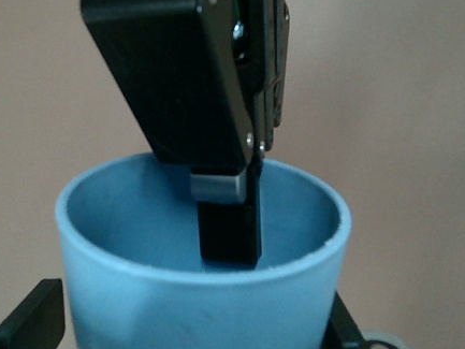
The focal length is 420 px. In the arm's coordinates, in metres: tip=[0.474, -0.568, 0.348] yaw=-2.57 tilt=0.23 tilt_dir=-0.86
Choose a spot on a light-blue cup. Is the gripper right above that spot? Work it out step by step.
Light-blue cup: at (173, 326)
Going straight down, the gripper lands at: (185, 305)
Gap right in the image ≈ 0.003 m
Gap up in the image ≈ 0.009 m, after correcting for the viewing angle (in raw pixels, the point is below the landing spot)
Image right, in the arm's axes = (cos(yaw), sin(yaw)) = (cos(-2.57), sin(-2.57)) = (-0.841, -0.541)
Image up, in the arm's axes = (-sin(yaw), cos(yaw)) = (0.541, -0.841)
Move = gap right * image right + gap up * image up = 0.003 * (-0.841, -0.541) + 0.009 * (0.541, -0.841) = (0.002, -0.009) m
Target = tip + move = (0.474, -0.568) + (0.002, -0.009) = (0.476, -0.577) m
Length of the move = sqrt(0.002^2 + (-0.009)^2) = 0.009 m
Lined up (within 0.02 m)? 0.009 < 0.02, so yes
